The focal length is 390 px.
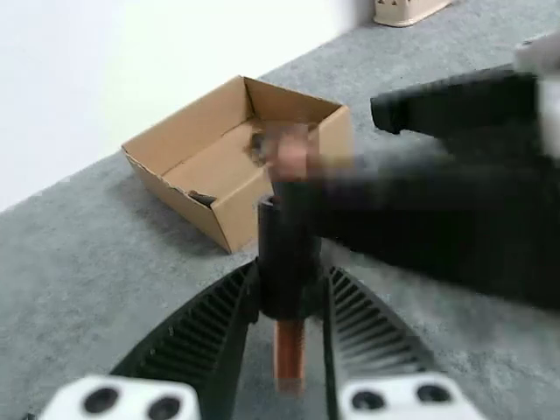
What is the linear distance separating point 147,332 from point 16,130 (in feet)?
0.906

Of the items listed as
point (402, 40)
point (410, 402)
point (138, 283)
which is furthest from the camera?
point (402, 40)

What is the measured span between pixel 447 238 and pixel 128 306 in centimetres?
26.9

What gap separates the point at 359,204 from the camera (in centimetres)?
7.8

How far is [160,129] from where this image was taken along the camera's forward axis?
1.269 ft

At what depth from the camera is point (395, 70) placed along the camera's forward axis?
49.1cm

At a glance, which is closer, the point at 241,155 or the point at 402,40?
the point at 241,155

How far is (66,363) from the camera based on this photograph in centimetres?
26.2

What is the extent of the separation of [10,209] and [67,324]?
0.682 ft

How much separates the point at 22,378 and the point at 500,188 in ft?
1.006

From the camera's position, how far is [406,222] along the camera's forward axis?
0.235ft

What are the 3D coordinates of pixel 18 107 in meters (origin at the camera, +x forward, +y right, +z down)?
(0.394, -0.261, -0.103)

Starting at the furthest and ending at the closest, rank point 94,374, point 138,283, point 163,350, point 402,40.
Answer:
point 402,40, point 138,283, point 94,374, point 163,350

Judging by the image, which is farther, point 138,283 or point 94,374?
point 138,283

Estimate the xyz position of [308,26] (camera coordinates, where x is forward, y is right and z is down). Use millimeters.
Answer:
(576, 41, -268)

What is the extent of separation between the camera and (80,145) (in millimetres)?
447

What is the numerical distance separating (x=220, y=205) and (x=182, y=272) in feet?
0.219

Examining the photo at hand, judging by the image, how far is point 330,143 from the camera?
340mm

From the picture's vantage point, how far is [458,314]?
0.235 metres

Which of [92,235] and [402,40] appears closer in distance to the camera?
[92,235]

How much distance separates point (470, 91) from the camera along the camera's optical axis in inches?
5.06

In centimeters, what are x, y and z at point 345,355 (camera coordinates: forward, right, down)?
(8.4, 1.4, 3.1)

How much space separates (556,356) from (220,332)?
0.649ft
